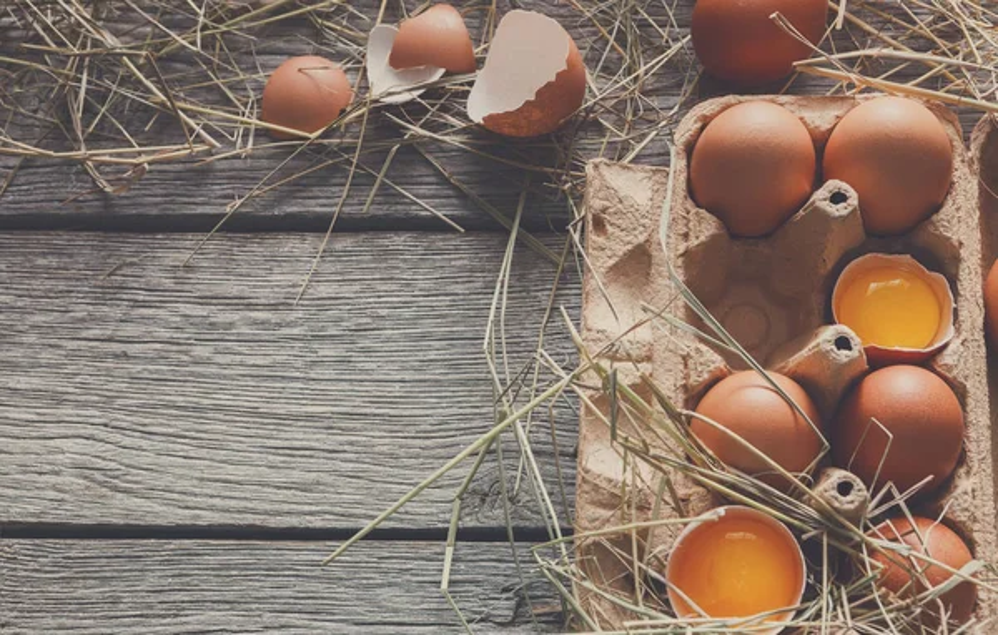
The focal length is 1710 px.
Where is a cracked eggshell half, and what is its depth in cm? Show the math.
Position in the image: (528, 77)
Edge pixels: (503, 133), (554, 20)
Apparent size = √((554 − 503)² + (133 − 20)²) = 124 px
Actual size ≈ 4.6 cm
Depth = focal length × actual size / apparent size = 1710 × 4.6 / 124 = 63.4 cm
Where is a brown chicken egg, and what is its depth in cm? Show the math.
Position in the image: (892, 162)
Edge pixels: (867, 102), (915, 225)
Apparent size = √((915 − 867)² + (225 − 102)²) = 132 px
Actual size ≈ 4.3 cm
Depth = focal length × actual size / apparent size = 1710 × 4.3 / 132 = 55.7 cm
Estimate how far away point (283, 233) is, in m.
0.66
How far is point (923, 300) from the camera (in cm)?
56.7
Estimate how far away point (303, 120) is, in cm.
65.5
